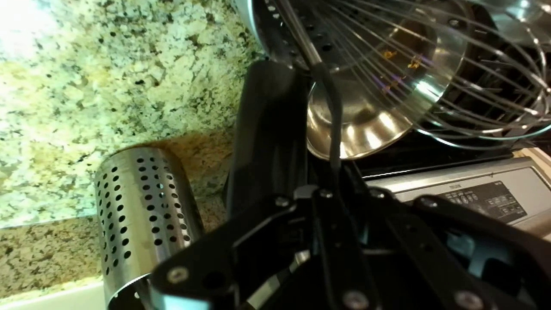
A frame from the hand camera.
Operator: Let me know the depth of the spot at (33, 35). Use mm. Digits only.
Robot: 284
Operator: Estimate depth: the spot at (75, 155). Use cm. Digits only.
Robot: 39.0
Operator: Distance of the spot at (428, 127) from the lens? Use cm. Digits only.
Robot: 71.0
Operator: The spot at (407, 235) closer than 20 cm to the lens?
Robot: yes
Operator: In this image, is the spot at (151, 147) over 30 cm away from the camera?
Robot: yes
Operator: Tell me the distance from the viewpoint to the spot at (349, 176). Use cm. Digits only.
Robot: 15.6
